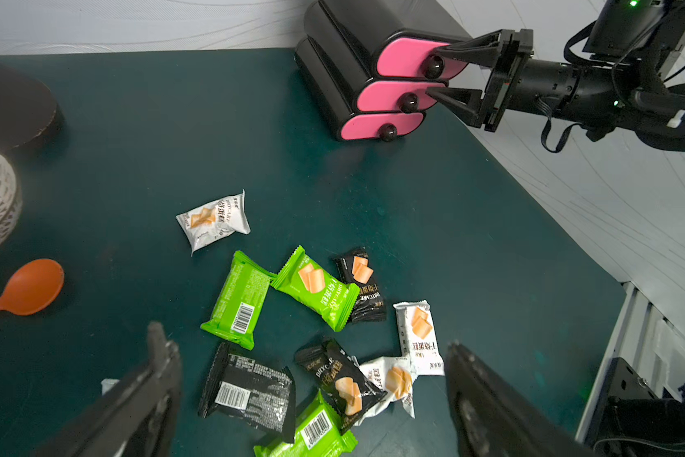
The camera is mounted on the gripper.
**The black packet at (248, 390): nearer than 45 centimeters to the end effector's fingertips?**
yes

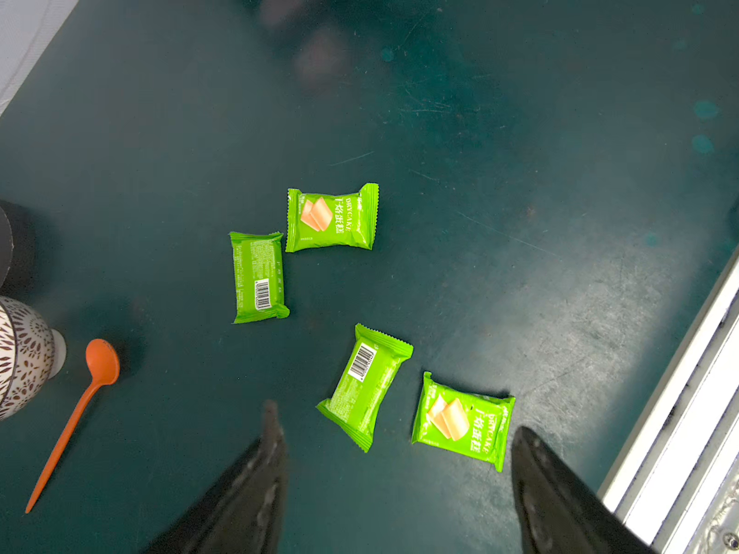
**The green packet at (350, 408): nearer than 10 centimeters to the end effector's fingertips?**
no

